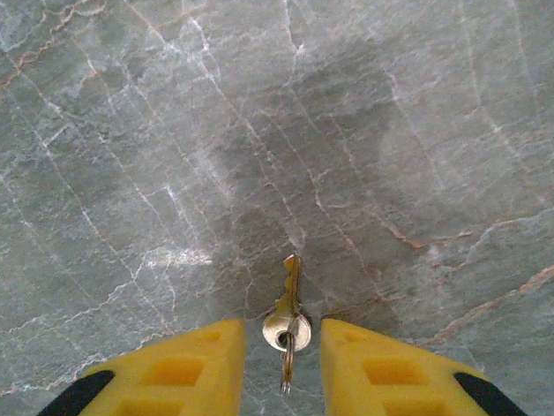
Along the viewing direction, how far away is the surface at (400, 281), in inches? Digits only.
Answer:
3.6
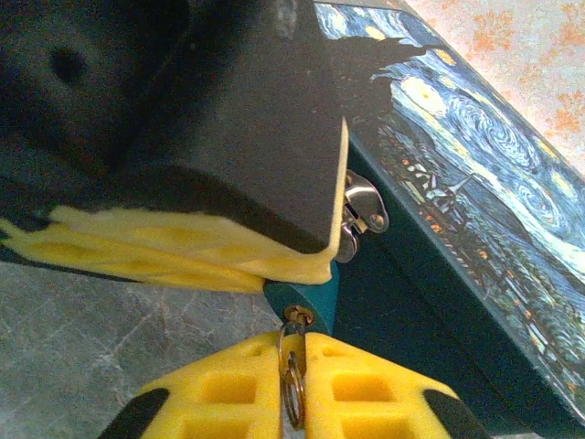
Along the viewing direction, how far away is the surface at (547, 190), in inches? Digits only.
Answer:
6.0
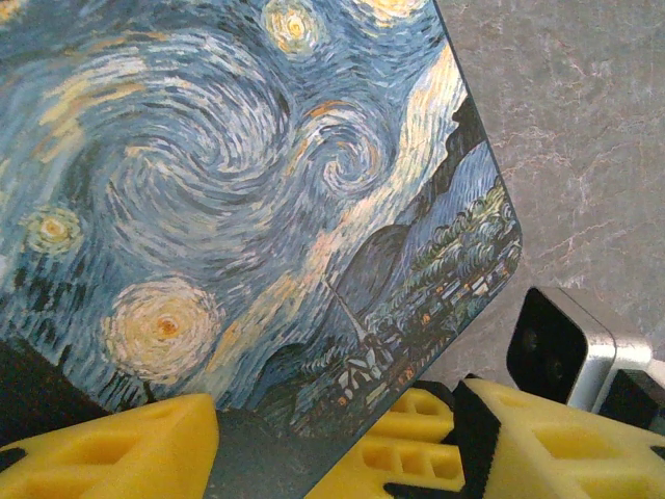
Along the viewing direction, how far away is the surface at (230, 155), in inches? Digits only.
Answer:
3.6
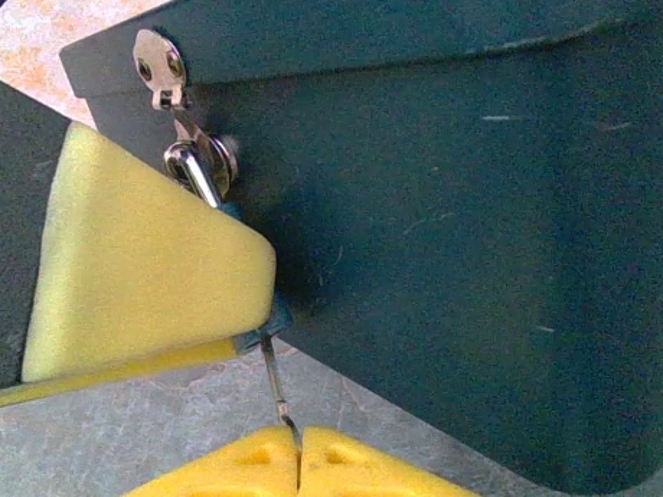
Along the viewing direction, how far away is the surface at (526, 460), in inches? Digits only.
Answer:
3.3
